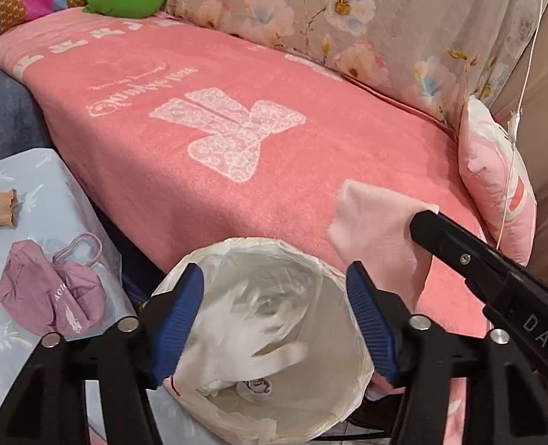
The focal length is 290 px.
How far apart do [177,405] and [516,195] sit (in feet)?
2.37

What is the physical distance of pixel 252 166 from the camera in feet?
1.38

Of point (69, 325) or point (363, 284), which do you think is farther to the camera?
point (69, 325)

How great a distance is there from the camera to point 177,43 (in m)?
0.67

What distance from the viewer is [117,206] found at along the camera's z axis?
480 millimetres

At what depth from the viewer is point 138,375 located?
2.60 inches

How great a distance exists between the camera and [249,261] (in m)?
0.38

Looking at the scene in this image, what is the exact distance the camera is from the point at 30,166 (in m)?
0.33

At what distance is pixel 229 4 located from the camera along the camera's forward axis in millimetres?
785

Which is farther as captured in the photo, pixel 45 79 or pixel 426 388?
pixel 45 79

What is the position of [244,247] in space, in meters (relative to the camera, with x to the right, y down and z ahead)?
(-0.036, 0.031, 0.353)

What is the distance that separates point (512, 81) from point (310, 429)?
947 millimetres

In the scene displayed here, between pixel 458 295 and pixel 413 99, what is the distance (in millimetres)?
645

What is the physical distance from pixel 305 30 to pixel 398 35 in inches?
11.72

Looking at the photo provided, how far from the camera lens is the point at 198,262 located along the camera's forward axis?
1.058 ft

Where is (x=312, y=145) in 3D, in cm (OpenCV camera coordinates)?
(7.1, -14.0, 50.9)

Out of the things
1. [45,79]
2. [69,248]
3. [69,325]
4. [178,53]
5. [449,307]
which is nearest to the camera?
[69,325]
